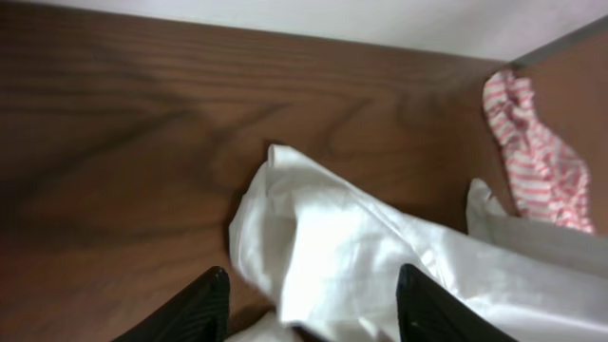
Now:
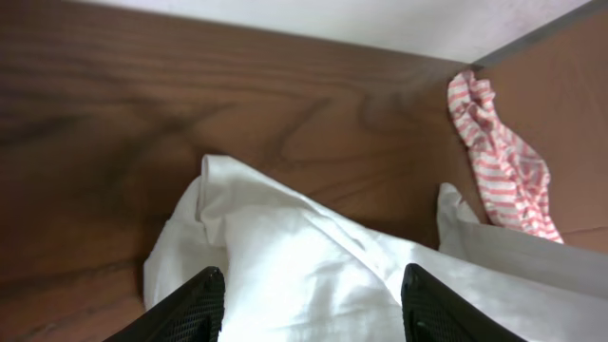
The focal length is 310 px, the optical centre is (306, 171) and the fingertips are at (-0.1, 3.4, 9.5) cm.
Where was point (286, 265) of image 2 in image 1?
[338, 232]
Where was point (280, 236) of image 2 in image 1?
[333, 208]
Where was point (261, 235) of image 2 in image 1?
[318, 206]
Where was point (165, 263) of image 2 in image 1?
[245, 226]
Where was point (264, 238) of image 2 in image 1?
[320, 209]
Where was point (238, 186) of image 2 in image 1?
[297, 171]
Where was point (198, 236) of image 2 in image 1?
[268, 207]
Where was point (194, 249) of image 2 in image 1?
[265, 217]
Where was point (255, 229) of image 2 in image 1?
[313, 202]
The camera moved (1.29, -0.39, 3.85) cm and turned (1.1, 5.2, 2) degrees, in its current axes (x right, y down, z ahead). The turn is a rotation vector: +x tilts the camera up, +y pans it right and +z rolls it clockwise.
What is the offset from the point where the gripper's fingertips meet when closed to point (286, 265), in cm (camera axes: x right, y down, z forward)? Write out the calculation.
Match in image 1: (338, 232)
Lens distortion: small
Without the rotation = (338, 232) rotated by (-1.1, -5.2, -2) degrees = (312, 237)
Shift in y = 237 - 265 = -28 px
Pixels from centre = 237 - 171 = 66 px
Depth = (focal length * move down - pixels from centre * move ahead) / shift = (310 * (-0.39) - 66 * 3.85) / (-28) = (-120.9 - 254.1) / (-28) = -375 / (-28) = 13.4 cm
Right of the camera = (x - centre x) * depth / focal length = (286 - 306) * 13.4 / 310 = -0.9 cm
Down from the camera = (y - centre y) * depth / focal length = (265 - 171) * 13.4 / 310 = 4.1 cm
Offset = (right, down, depth) - fingertips = (-0.9, 4.1, 13.4) - (-0.1, 3.4, 9.5) = (-0.8, 0.7, 3.9) cm
Between the fingers? no
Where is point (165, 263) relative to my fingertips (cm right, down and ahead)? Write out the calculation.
Match in image 1: (245, 226)
Lens distortion: small
Without the rotation = (245, 226) rotated by (-1.1, -5.2, -2) degrees = (217, 236)
Shift in x = 217 - 165 = 52 px
Pixels from centre = 217 - 306 = -89 px
Depth = (focal length * move right - pixels from centre * move ahead) / shift = (310 * 1.29 - (-89) * 3.85) / 52 = (399.9 - (-342.65)) / 52 = 742.55 / 52 = 14.3 cm
Right of the camera = (x - centre x) * depth / focal length = (165 - 306) * 14.3 / 310 = -6.5 cm
Down from the camera = (y - centre y) * depth / focal length = (263 - 171) * 14.3 / 310 = 4.2 cm
Offset = (right, down, depth) - fingertips = (-6.5, 4.2, 14.3) - (-0.1, 3.4, 9.5) = (-6.4, 0.8, 4.8) cm
Between the fingers? no
